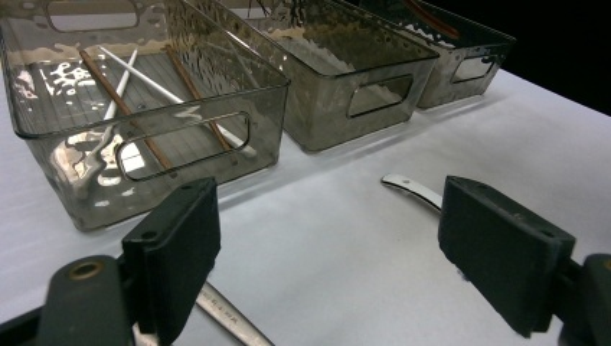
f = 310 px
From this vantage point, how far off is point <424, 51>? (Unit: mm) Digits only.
320

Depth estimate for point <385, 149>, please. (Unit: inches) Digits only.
12.2

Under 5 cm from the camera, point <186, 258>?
No

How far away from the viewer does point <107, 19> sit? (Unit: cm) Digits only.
34.5

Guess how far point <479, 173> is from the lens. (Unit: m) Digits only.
0.303

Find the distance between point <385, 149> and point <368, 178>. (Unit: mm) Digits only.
51

